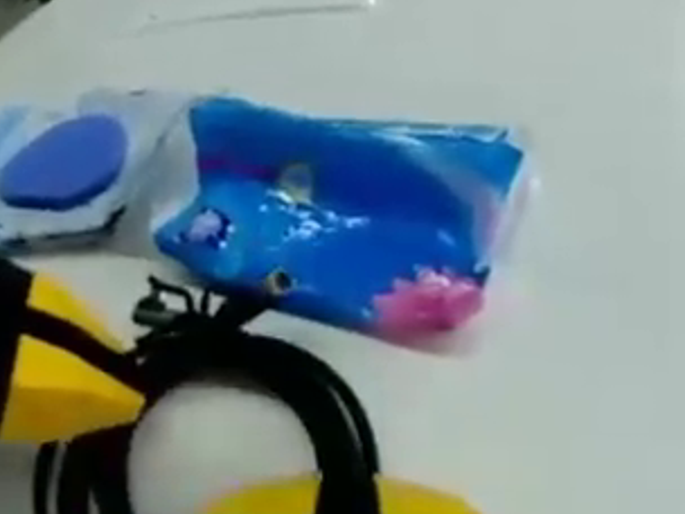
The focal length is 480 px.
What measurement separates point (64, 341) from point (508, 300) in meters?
0.15

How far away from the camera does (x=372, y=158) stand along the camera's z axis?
173 mm

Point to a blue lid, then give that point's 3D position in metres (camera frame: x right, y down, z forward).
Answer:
[61,163], at (-0.169, -0.057, 0.245)

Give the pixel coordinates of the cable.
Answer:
(219, 400)

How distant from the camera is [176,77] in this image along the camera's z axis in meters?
0.31

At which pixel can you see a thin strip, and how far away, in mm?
(253, 12), 370 mm

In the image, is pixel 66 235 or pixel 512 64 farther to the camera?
pixel 512 64

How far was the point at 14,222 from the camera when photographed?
0.759 ft

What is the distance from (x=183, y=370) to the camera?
6.06 inches

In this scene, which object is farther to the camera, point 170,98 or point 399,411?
point 170,98

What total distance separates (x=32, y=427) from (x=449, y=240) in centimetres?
14.7

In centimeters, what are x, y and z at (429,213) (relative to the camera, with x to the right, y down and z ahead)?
(3.2, -1.6, 17.0)

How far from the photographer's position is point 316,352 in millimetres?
157

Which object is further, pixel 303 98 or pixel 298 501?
pixel 303 98

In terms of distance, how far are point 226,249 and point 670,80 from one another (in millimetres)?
282

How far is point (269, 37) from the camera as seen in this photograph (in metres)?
0.33

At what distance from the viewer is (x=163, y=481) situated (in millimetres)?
134

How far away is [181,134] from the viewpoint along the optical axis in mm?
216

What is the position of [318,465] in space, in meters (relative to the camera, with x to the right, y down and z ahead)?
(-0.007, 0.061, 0.130)

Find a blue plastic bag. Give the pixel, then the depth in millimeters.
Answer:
[354, 219], 178 millimeters

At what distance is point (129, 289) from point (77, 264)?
0.137 ft
